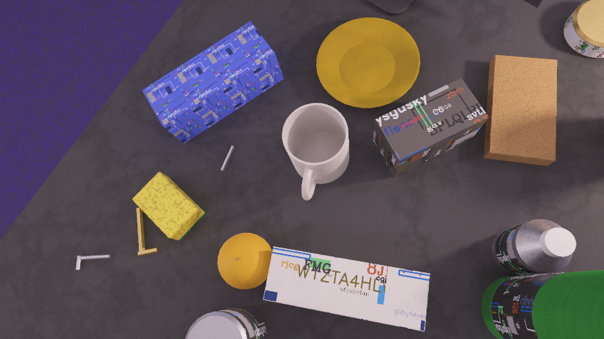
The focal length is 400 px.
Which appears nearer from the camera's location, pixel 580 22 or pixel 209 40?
pixel 580 22

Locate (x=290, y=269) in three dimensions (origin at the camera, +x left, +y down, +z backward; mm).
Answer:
(15, 125, -493)

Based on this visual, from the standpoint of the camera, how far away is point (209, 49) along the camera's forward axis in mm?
593

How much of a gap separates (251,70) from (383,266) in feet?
1.079

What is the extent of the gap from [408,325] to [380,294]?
45mm

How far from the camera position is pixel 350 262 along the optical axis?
48.6cm

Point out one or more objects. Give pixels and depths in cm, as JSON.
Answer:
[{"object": "box", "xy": [428, 126], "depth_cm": 51.0}, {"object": "mug", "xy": [317, 144], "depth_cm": 60.4}, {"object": "hex key", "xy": [90, 257], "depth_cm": 59.8}, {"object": "bottle", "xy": [533, 248], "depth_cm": 43.4}]

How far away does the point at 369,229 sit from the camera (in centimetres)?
56.2

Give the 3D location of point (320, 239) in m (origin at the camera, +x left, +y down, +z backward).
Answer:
(-0.027, 0.100, -0.567)

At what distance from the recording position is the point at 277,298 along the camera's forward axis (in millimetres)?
485

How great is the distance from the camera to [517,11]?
628 millimetres

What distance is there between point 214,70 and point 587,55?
0.551m

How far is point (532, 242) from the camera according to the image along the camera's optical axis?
0.436m

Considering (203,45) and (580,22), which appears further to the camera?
(203,45)

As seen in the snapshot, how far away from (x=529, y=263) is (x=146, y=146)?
564mm

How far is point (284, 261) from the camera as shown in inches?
19.54

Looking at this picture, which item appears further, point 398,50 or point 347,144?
point 398,50

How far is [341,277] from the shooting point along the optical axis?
482mm
